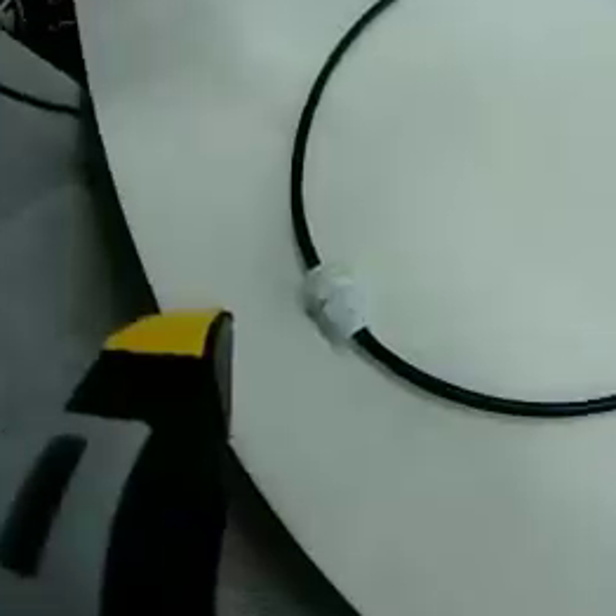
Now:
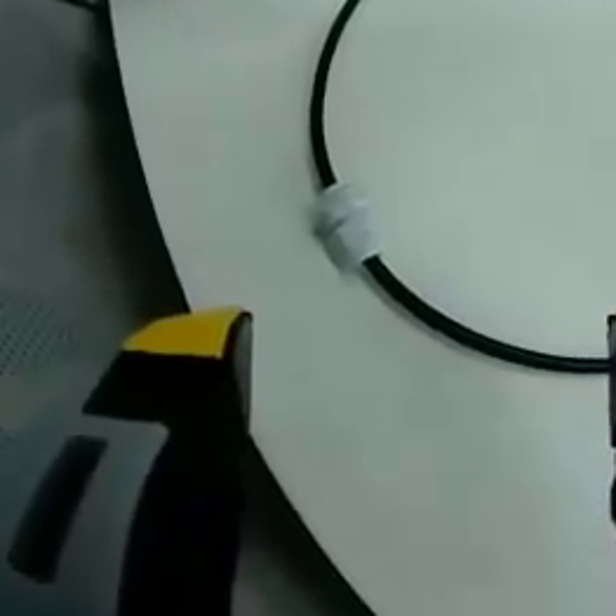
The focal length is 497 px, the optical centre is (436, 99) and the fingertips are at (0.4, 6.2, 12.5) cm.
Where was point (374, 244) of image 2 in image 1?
[360, 319]
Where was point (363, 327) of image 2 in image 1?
[357, 394]
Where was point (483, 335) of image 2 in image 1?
[479, 393]
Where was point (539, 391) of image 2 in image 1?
[539, 435]
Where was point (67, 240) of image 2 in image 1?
[71, 330]
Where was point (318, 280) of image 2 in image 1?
[312, 355]
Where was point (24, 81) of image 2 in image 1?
[19, 191]
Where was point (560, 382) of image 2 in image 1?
[560, 425]
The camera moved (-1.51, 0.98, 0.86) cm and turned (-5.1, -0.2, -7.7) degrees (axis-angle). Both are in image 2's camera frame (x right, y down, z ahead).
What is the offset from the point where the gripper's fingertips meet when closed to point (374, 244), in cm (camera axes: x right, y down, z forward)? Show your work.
In image 1: (360, 319)
Lens distortion: too large to triangulate
Estimated depth: about 18.9 cm
Right of the camera: about -2.5 cm
Down from the camera: about 5.7 cm
Offset = (right, down, depth) - fingertips = (-2.5, 5.7, 18.9) - (0.4, 6.2, 12.5) = (-2.9, -0.5, 6.4) cm
Would closing now pinch that exact spot? no
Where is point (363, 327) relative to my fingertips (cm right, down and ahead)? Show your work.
In image 1: (357, 394)
Lens distortion: too large to triangulate
Estimated depth: about 17.4 cm
Right of the camera: about -2.8 cm
Down from the camera: about 8.7 cm
Offset = (right, down, depth) - fingertips = (-2.8, 8.7, 17.4) - (0.4, 6.2, 12.5) = (-3.2, 2.5, 4.9) cm
Would closing now pinch that exact spot? no
